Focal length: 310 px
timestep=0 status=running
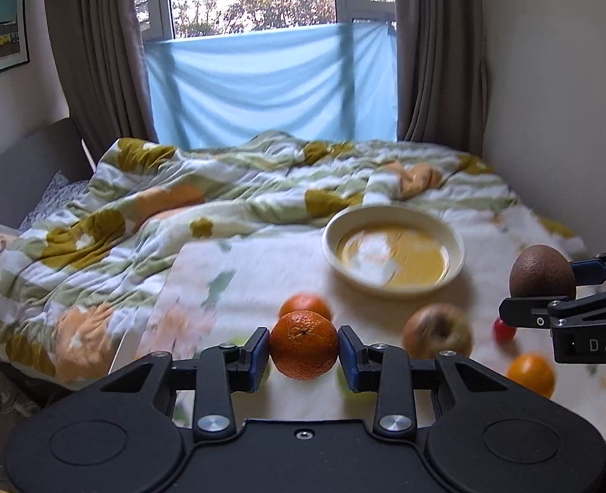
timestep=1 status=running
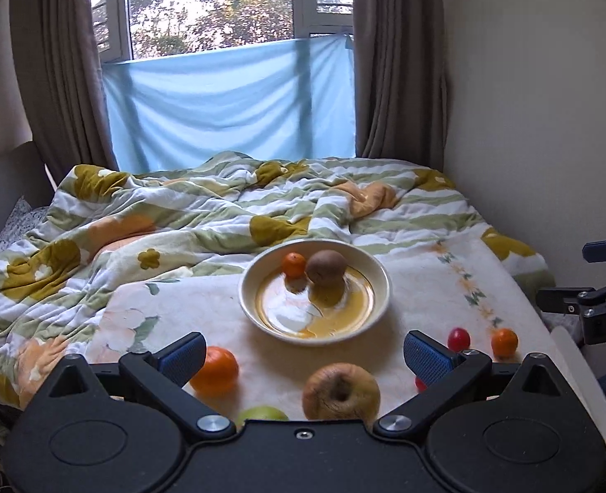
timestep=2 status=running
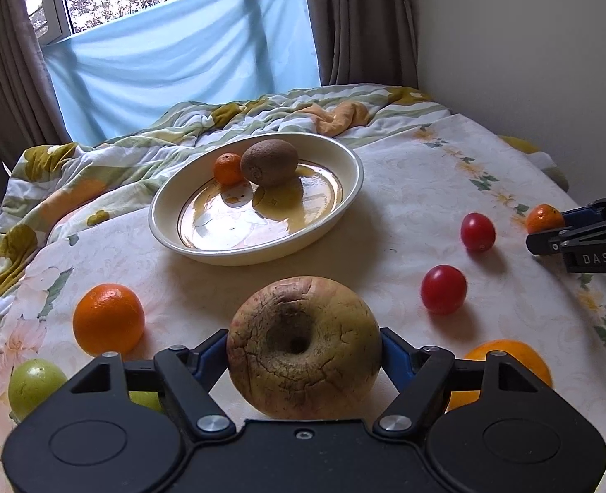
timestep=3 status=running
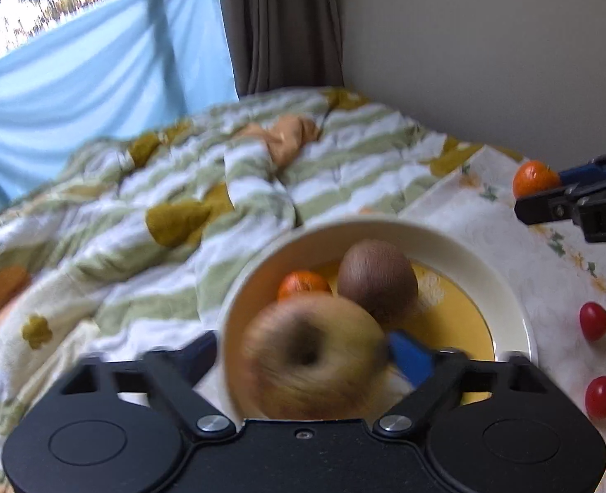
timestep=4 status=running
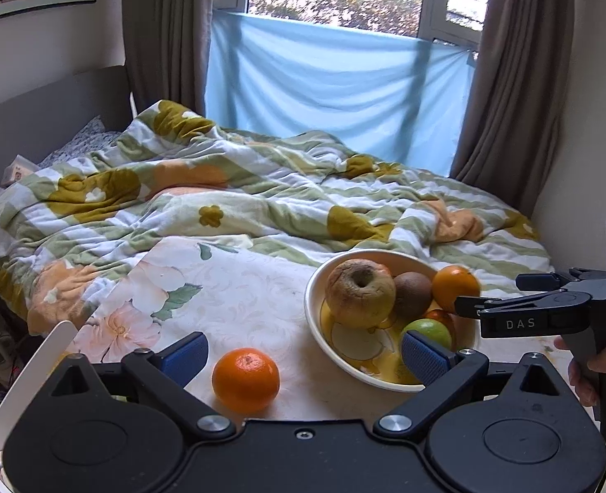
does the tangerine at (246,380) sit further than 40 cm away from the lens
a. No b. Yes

a. No

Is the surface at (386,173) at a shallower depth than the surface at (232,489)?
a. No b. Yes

a. No

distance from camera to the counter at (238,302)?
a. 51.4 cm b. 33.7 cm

b. 33.7 cm

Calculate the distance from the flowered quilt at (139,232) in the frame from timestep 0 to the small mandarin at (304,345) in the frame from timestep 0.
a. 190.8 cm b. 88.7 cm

b. 88.7 cm

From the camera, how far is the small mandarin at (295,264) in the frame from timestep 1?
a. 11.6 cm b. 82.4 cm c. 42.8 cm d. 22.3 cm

c. 42.8 cm

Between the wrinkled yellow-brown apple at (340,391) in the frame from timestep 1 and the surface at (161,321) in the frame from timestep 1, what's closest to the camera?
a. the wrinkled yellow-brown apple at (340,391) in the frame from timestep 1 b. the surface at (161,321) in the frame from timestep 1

a. the wrinkled yellow-brown apple at (340,391) in the frame from timestep 1

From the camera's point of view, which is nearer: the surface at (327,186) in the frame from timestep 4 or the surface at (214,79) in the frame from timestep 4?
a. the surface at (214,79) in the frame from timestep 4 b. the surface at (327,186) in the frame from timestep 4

b. the surface at (327,186) in the frame from timestep 4

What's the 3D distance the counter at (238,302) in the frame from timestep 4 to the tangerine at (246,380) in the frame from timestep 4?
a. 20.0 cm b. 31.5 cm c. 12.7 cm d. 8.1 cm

c. 12.7 cm

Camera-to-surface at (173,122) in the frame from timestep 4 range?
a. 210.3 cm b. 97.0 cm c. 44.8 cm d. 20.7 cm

b. 97.0 cm

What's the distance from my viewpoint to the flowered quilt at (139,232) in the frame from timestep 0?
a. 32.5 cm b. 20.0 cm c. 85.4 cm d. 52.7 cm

c. 85.4 cm

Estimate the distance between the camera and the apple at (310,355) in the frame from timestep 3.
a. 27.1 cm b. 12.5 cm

b. 12.5 cm

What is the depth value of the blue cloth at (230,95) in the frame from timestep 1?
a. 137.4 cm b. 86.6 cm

a. 137.4 cm

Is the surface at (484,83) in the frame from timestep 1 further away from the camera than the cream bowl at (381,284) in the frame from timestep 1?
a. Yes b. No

a. Yes

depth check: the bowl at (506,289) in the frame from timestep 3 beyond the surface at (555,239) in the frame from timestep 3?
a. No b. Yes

a. No

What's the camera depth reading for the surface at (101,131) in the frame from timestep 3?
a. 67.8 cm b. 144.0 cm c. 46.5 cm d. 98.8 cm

d. 98.8 cm

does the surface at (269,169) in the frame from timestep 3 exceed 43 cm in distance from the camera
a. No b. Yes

b. Yes

